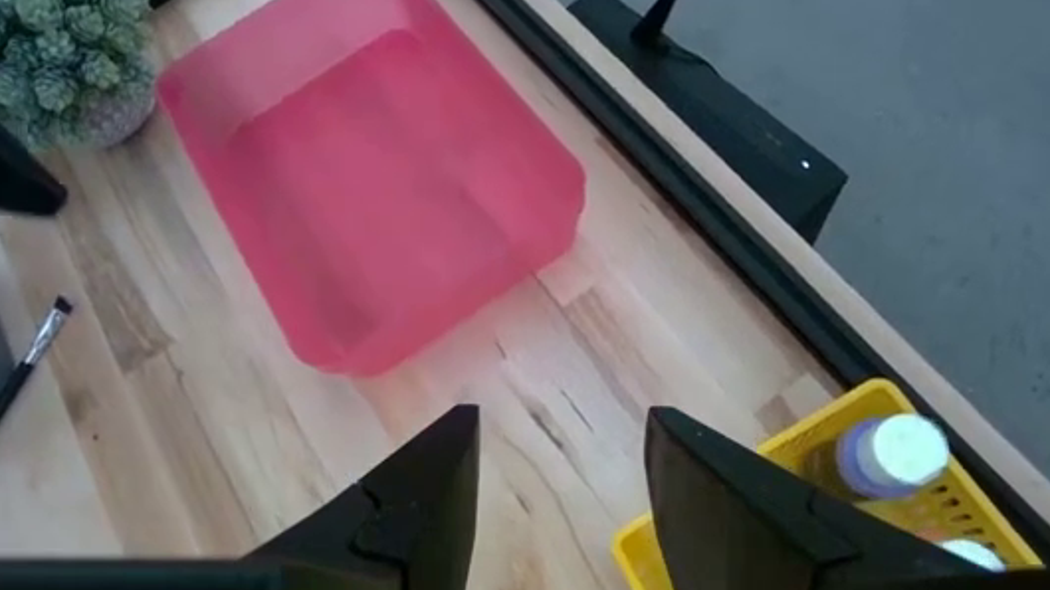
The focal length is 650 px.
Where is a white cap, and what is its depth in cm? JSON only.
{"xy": [902, 450], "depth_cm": 25.1}
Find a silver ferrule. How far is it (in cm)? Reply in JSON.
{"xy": [48, 331], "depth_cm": 45.6}
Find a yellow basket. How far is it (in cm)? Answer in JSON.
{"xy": [949, 509], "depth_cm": 30.5}
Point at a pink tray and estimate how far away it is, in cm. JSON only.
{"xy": [395, 181], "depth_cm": 45.2}
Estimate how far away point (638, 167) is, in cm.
42.6
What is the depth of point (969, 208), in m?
1.228
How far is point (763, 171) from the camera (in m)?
0.792
